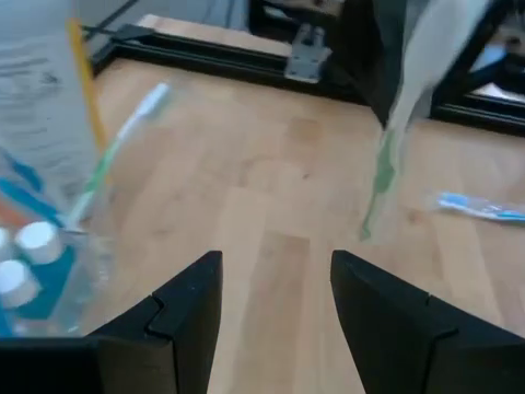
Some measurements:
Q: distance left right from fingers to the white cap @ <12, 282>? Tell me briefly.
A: Just about 14.6 cm to the left.
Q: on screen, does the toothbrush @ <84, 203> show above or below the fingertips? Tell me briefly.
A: The toothbrush @ <84, 203> appears above the fingertips in the picture.
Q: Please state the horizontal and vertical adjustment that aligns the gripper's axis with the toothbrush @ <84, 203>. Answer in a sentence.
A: Shift 14.1 cm to the left and 4.6 cm down.
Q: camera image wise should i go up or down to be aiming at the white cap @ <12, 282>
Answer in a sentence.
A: I'd say down.
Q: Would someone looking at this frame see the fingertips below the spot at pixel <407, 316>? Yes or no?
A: No.
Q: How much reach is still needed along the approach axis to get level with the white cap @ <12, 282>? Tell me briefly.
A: 8.1 cm more.
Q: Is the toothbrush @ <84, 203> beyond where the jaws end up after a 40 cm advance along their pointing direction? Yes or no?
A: no
